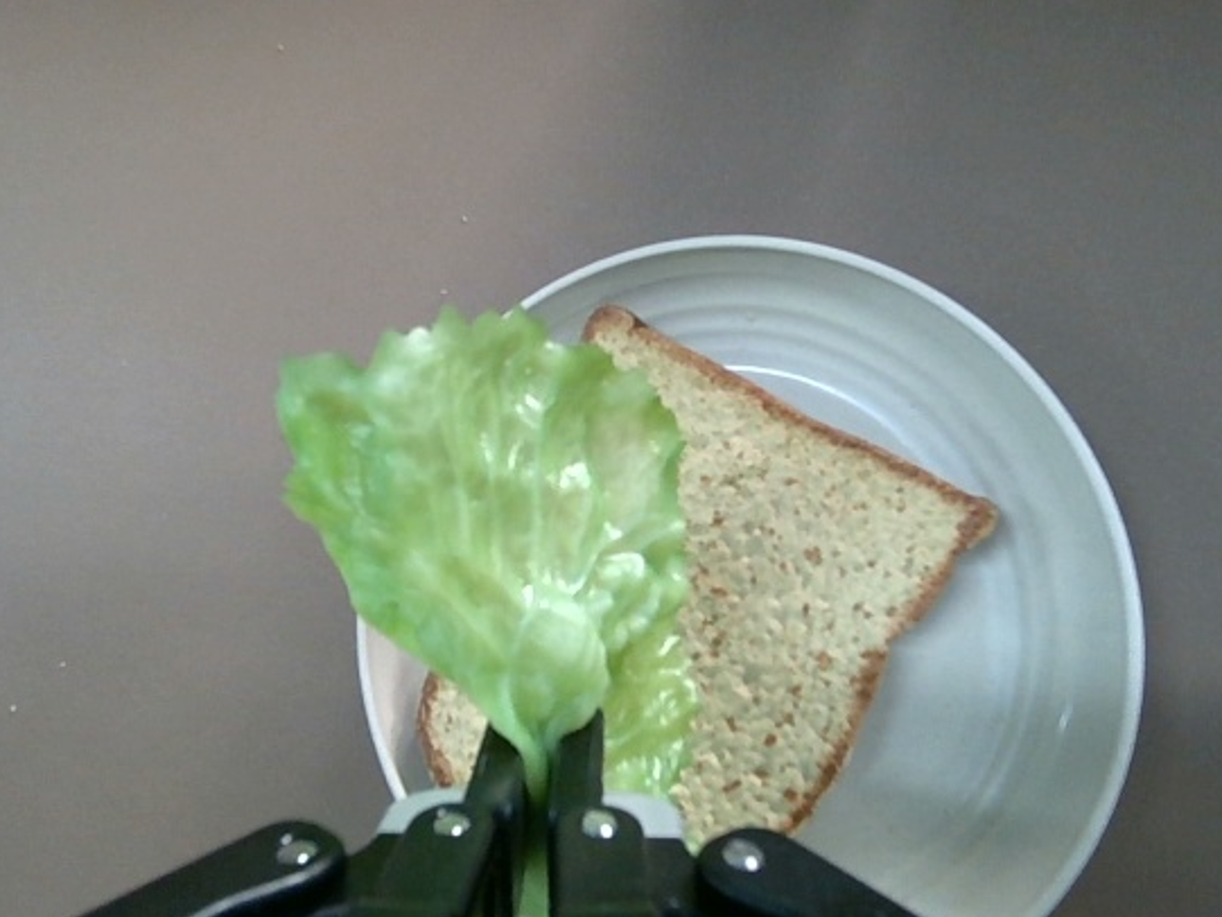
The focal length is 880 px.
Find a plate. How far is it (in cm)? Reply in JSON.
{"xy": [972, 802], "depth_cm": 20.7}
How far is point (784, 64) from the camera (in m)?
0.263
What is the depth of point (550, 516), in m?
0.148
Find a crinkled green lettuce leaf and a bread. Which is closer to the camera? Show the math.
Crinkled green lettuce leaf: pixel (484, 475), depth ≈ 14.7 cm
Bread: pixel (825, 540), depth ≈ 21.7 cm
Comparison: 14.7 < 21.7
Closer to the camera: crinkled green lettuce leaf
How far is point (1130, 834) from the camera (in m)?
0.211
